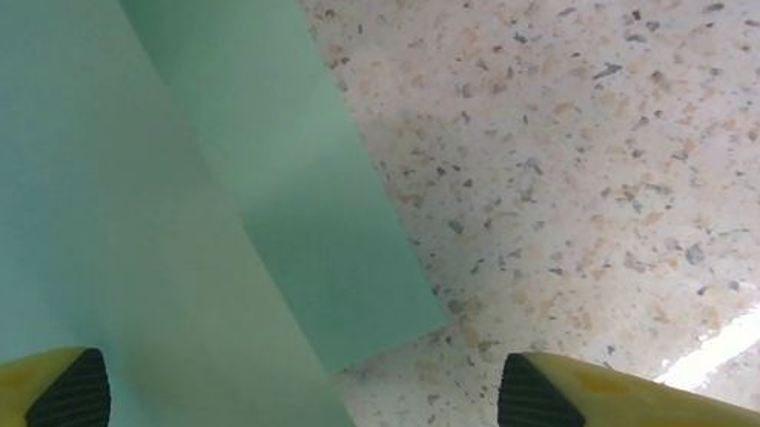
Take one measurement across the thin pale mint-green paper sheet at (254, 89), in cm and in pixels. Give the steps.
Real size ≈ 3.0 cm
Edges: (192, 119), (320, 59)
Apparent size = √((320 - 192)² + (119 - 59)²) = 141 px
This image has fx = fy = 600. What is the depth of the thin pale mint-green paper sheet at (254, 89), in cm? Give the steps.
Distance = focal length × real size / apparent size = 600 × 3.0 / 141 = 12.8 cm
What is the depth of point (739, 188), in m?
0.112
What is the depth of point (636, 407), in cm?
7.0
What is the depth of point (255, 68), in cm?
12.6
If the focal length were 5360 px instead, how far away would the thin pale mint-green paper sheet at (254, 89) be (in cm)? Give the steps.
Distance = focal length × real size / apparent size = 5360 × 3.0 / 141 = 114.0 cm
